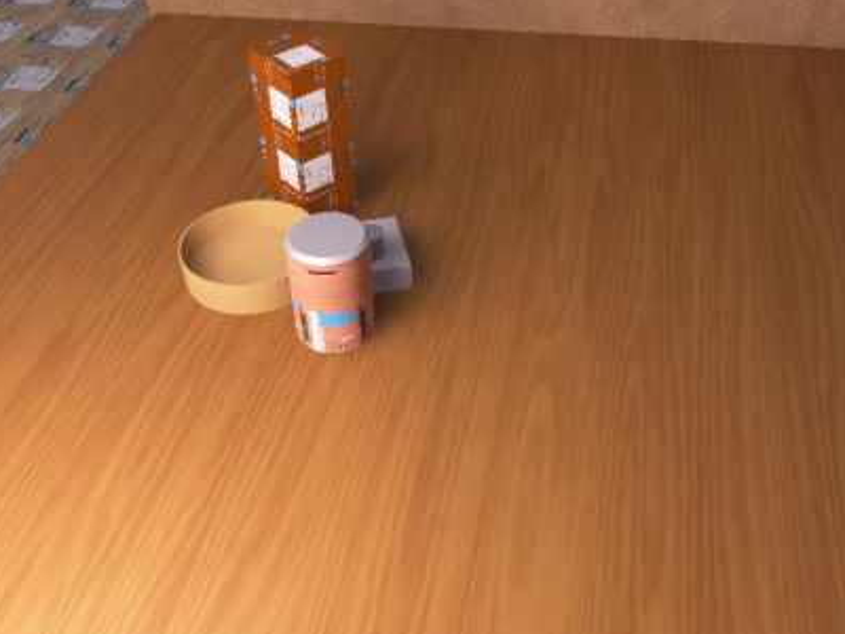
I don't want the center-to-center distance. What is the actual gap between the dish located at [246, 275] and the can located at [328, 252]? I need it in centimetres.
2.1 centimeters

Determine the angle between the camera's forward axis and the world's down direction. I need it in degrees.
48°

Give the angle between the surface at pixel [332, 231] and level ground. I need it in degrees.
0°

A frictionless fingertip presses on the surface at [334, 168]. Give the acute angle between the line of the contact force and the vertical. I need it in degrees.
90°

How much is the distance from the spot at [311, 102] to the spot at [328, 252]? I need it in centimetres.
19.3 centimeters

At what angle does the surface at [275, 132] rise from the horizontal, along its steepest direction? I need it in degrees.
90°

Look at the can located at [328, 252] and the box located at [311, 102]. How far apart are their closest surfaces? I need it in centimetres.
11.6 centimeters

